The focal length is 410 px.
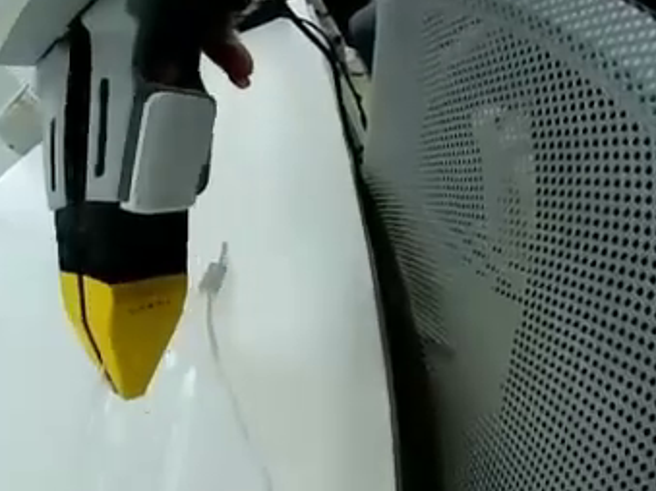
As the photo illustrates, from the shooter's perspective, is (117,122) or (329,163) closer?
(117,122)

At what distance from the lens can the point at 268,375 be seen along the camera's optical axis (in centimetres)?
22.2

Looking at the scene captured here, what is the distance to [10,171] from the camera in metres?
0.820

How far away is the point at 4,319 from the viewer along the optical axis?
382mm

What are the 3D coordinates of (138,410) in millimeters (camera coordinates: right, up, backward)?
(-125, -108, -235)

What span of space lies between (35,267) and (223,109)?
30.4 centimetres

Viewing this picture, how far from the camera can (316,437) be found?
0.190 m

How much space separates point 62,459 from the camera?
23.0cm

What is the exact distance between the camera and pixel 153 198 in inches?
3.80

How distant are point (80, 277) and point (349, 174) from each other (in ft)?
0.714

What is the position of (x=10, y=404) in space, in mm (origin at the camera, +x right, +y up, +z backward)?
(-307, -144, -287)

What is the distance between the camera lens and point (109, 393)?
9.97 inches

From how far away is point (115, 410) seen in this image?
241mm

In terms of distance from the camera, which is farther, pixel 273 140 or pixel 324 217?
pixel 273 140

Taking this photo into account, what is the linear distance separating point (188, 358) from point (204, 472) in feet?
0.259

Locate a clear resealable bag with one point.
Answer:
[198, 435]

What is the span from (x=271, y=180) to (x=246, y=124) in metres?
0.110

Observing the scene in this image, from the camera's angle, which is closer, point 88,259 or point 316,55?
point 88,259
